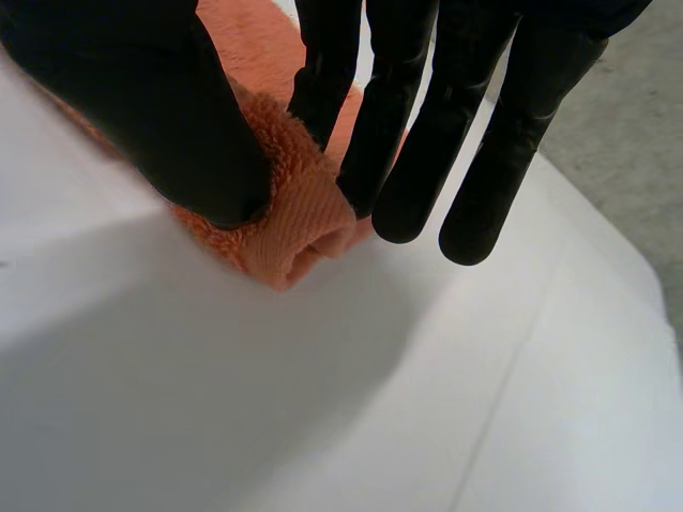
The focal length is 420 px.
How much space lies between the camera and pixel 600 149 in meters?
0.51

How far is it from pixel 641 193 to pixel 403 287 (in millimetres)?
472

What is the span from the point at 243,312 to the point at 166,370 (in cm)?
2.9

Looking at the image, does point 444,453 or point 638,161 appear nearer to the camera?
point 444,453

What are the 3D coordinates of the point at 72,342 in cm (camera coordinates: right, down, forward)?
(-6.2, 2.0, 9.6)

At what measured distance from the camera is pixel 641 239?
0.52 meters

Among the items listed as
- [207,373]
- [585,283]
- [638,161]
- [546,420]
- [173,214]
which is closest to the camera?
[207,373]

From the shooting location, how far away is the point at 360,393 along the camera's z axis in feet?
0.44

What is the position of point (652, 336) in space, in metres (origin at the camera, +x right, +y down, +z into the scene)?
(0.242, 0.063, 0.327)

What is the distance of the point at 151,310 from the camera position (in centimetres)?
11.1

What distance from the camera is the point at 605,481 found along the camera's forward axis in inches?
7.00

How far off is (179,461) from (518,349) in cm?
16.2

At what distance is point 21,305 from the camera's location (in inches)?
3.71

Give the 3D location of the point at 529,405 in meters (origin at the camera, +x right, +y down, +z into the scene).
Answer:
(0.080, 0.064, 0.180)

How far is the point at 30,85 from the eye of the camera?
132 mm

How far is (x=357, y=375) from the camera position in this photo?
137 millimetres

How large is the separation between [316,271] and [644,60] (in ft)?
1.68

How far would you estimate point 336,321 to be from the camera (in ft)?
0.48

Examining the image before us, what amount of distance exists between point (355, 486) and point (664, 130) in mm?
547

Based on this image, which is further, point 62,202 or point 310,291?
point 310,291

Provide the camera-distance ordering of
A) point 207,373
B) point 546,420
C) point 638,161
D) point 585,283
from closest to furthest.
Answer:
1. point 207,373
2. point 546,420
3. point 585,283
4. point 638,161

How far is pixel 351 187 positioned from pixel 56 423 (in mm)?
99
